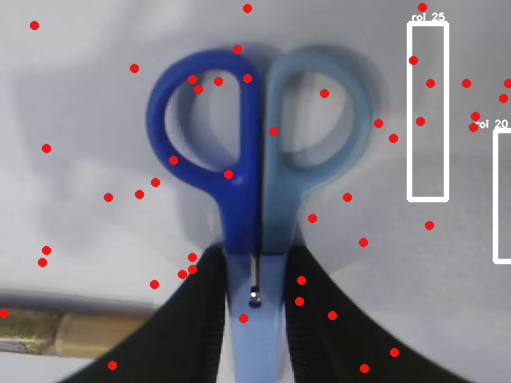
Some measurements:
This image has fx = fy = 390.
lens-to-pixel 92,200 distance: 11.1 cm
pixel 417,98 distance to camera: 9.2 cm
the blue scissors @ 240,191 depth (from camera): 9.7 cm
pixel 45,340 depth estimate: 12.4 cm
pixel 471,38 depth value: 8.5 cm
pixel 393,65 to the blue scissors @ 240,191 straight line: 4.6 cm
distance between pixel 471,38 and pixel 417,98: 1.6 cm
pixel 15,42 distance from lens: 9.1 cm
